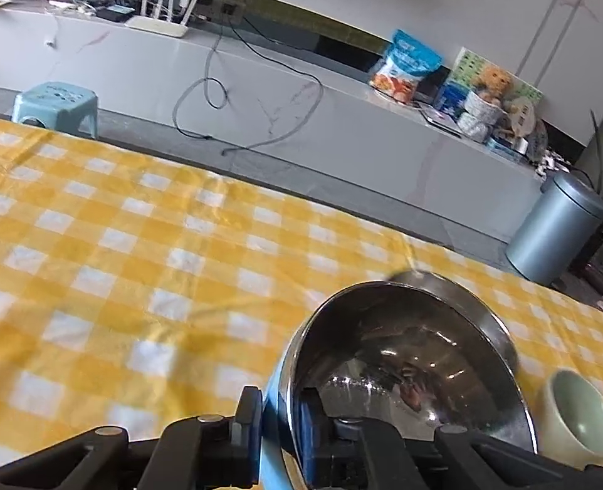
Report the depth value at the spot at <154, 210>. Answer in feet.
That's 1.4 ft.
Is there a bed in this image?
no
Next, the distance between the spot at <91, 18> and the spot at <393, 377>. Answer in feet.
About 5.1 ft apart.
Find the blue stool. Give the pixel, then the depth in feet.
<57, 101>, 3.6 ft
depth from camera for the yellow checked tablecloth near <64, 277>
Answer in feet.
It's about 1.1 ft away.
